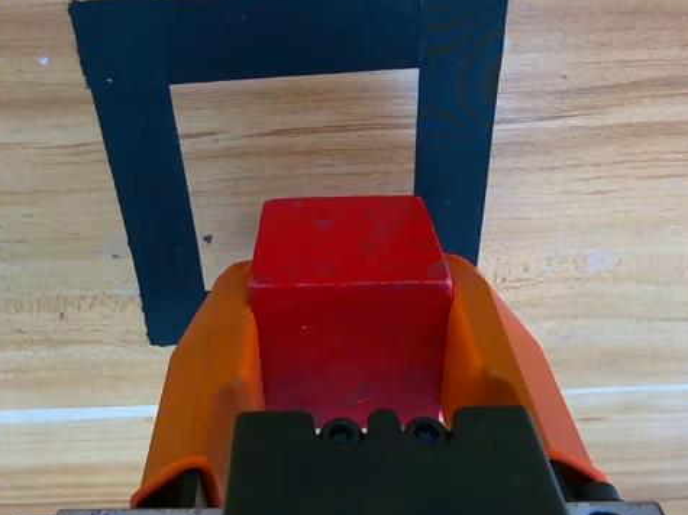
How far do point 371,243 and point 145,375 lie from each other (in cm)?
10.7

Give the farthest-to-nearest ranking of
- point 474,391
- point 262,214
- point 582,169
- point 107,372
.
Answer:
point 107,372
point 582,169
point 262,214
point 474,391

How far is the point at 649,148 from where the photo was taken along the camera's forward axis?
0.508ft

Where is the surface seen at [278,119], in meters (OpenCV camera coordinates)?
(-0.017, -0.036, 0.145)

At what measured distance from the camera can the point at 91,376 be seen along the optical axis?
187mm

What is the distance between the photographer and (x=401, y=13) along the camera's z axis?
0.438 feet

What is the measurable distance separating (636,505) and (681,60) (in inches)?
4.48

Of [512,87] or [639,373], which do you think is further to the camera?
[639,373]

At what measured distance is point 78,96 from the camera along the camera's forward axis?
0.139m

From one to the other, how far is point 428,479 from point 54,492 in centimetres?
20.1

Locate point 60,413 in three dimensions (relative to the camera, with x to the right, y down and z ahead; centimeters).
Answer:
(-10.0, 5.5, 19.5)

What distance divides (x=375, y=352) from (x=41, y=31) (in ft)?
0.357

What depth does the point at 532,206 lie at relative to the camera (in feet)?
0.532

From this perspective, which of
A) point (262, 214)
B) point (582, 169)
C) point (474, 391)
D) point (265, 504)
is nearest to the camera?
point (265, 504)

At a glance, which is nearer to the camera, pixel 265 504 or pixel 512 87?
pixel 265 504

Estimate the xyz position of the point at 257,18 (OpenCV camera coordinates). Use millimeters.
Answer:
(-21, -57, 132)

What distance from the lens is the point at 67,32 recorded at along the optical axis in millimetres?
131

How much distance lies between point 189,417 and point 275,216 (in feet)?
0.175

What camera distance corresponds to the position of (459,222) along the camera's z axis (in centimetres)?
16.3

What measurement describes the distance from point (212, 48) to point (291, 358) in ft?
0.251

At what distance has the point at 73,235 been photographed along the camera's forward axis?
0.159m

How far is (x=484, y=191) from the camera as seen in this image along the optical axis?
15.9cm

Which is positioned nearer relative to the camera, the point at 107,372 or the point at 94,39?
the point at 94,39
